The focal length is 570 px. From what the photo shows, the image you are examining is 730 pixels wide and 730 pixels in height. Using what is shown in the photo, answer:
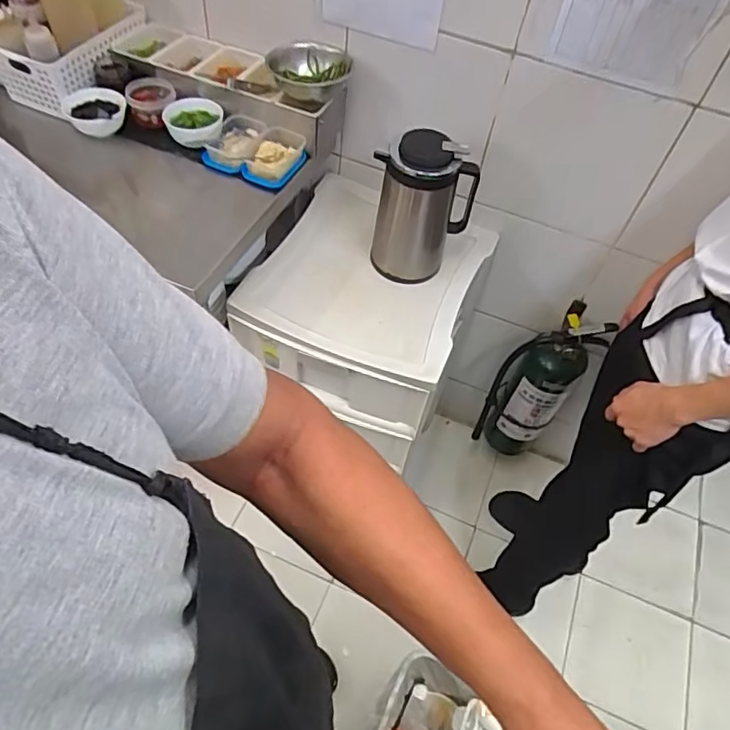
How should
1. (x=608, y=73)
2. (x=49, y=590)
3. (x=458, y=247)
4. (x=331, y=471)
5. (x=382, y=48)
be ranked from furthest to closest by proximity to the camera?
(x=458, y=247), (x=382, y=48), (x=608, y=73), (x=331, y=471), (x=49, y=590)

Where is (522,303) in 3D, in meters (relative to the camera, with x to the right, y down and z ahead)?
(0.372, -0.146, 1.345)

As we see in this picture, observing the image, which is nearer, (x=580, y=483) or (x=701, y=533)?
(x=580, y=483)

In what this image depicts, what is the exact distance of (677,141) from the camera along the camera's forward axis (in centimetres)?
96.0

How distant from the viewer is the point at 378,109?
3.570 feet

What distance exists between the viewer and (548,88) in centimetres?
93.8

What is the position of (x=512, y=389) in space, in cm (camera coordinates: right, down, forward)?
(36.2, 6.0, 140.1)

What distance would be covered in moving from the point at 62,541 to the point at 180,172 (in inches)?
40.32

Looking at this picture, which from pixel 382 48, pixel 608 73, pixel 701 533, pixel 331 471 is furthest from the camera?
pixel 701 533

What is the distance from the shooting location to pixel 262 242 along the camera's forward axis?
1.299m

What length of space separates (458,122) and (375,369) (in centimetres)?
48.2

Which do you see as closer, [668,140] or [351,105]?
[668,140]

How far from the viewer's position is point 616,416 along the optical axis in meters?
0.911

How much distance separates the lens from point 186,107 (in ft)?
3.598

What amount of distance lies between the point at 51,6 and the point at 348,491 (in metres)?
1.150

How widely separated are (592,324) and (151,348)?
1133 millimetres

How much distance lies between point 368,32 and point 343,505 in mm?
953

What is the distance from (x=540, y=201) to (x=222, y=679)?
106.9 cm

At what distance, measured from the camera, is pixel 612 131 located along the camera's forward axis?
3.196ft

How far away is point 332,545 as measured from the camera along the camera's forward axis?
374mm

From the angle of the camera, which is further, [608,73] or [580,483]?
[580,483]

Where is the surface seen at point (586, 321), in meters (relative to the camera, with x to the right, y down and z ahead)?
(0.491, -0.096, 1.264)

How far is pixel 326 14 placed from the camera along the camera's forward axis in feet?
3.383
